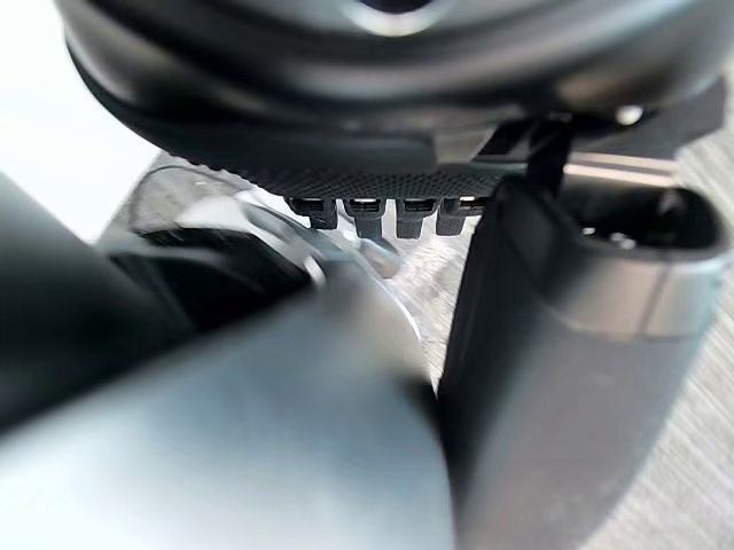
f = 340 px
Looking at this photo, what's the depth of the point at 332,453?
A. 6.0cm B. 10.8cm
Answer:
A.
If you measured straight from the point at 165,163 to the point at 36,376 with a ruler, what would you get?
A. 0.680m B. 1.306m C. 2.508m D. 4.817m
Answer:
A.
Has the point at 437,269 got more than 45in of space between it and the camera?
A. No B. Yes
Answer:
A.
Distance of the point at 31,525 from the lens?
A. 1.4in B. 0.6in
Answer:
A.
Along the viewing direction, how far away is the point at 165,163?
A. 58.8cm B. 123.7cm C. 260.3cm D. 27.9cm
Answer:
A.
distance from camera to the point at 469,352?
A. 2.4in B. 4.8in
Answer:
A.
